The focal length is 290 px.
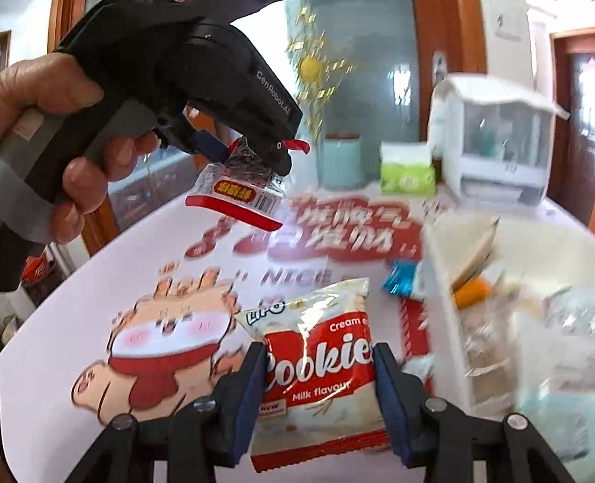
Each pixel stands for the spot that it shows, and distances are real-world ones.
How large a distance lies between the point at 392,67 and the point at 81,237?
1.501m

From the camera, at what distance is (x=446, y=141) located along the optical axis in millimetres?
598

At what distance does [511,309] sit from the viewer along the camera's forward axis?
0.183 meters

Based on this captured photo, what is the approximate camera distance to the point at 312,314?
0.397ft

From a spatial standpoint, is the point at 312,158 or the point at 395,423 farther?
the point at 312,158

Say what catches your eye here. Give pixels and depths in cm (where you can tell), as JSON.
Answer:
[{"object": "blue packet", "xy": [397, 278], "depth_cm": 31.4}, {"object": "white snack bin", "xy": [439, 327]}]

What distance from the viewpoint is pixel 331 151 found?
66.9 centimetres

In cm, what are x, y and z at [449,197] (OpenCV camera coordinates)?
(36.1, -11.4, 61.3)

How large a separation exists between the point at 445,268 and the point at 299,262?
204mm

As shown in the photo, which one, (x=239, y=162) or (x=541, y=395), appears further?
(x=239, y=162)

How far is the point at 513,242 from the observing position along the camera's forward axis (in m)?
0.288

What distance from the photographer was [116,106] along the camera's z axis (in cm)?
9.4

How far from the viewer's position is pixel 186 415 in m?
0.064

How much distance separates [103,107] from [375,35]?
30.58 inches

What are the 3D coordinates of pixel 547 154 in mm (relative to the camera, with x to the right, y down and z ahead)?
(558, -224, 443)

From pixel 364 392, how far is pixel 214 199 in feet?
0.518

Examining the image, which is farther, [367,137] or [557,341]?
[367,137]

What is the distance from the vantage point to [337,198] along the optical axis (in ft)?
2.140
